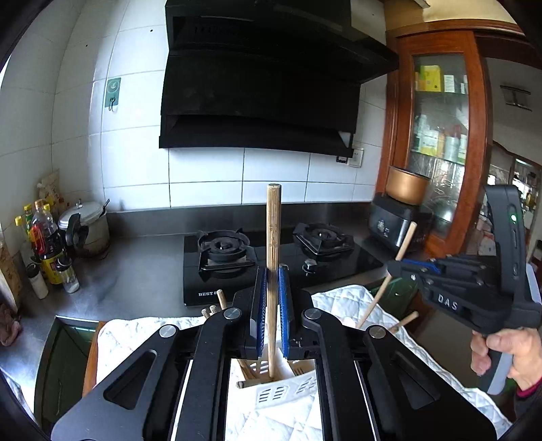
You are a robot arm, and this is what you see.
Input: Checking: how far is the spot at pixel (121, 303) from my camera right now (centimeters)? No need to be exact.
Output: 44 cm.
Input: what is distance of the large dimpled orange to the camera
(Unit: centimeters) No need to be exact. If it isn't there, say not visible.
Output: not visible
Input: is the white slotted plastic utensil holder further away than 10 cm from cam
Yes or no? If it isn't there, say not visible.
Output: Yes.
